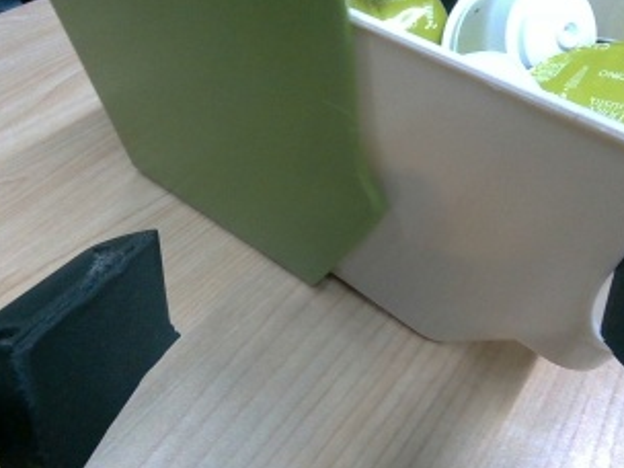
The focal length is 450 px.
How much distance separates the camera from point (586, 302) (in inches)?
3.46

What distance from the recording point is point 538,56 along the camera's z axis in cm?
15.6

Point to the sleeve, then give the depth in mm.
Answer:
(216, 111), 143 mm

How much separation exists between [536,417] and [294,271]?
10.3 cm

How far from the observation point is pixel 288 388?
160 millimetres

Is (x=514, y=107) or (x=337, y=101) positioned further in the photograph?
(x=337, y=101)

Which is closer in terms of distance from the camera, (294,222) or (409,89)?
(409,89)

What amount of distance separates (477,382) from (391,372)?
0.102 ft

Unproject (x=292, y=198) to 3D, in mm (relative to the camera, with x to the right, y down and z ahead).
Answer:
(-6, -12, 147)

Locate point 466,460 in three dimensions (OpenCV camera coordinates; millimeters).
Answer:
(50, 74, 141)

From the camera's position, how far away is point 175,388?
0.164 m

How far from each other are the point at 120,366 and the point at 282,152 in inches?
3.04

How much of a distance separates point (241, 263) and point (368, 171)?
94 mm

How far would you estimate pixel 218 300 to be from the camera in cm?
18.5

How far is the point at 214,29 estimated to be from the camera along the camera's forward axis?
116 millimetres

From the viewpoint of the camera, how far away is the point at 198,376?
0.166m

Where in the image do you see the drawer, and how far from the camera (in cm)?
(503, 212), 8.7 cm

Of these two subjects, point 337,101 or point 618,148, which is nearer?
point 618,148

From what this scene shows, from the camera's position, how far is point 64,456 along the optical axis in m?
0.063
